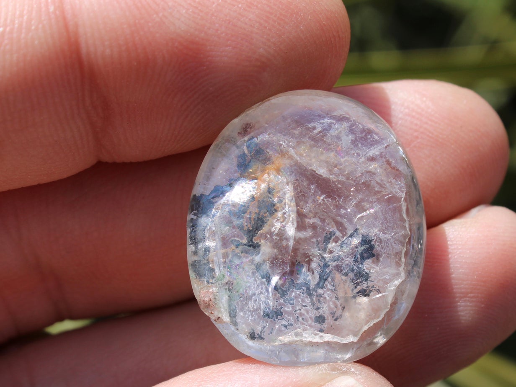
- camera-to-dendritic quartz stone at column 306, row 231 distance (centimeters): 8.4
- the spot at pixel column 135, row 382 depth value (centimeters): 10.0
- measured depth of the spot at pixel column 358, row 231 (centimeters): 8.4
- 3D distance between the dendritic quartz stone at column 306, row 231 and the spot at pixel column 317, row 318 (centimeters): 0.9
